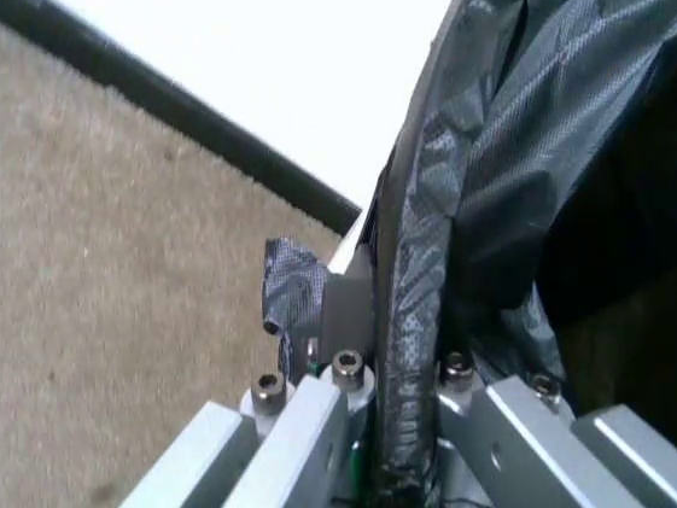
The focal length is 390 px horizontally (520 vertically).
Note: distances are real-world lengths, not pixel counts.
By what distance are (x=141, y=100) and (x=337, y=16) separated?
242mm

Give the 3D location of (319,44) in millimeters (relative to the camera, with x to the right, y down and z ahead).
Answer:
(-19, -155, 390)

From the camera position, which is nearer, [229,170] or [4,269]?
[4,269]

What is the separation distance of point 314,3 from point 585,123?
30.6cm

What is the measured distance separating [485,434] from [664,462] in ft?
0.096

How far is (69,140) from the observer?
0.405 meters

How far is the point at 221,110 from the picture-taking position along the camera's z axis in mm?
461

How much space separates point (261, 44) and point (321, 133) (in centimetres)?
10.4

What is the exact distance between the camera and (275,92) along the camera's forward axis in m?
0.436

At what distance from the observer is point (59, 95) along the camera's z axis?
413 mm

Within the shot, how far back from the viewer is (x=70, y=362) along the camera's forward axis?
0.345m

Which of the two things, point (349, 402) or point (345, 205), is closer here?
point (349, 402)

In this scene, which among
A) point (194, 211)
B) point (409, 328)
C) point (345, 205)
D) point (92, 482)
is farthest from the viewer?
point (345, 205)

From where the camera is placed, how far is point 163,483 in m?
0.066

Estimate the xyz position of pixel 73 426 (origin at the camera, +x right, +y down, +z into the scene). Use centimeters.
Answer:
(-22.7, 11.1, 33.2)

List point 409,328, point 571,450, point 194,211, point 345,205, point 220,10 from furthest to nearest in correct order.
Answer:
point 345,205
point 194,211
point 220,10
point 409,328
point 571,450

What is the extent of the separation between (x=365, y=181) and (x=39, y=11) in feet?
1.211

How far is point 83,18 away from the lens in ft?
1.309

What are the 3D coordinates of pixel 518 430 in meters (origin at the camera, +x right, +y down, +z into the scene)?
(0.033, 0.024, 0.070)

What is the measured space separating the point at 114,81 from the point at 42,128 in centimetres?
8.1

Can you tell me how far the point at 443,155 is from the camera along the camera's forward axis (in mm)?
88

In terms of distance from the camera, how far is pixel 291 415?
0.077 m

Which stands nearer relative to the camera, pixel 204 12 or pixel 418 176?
pixel 418 176
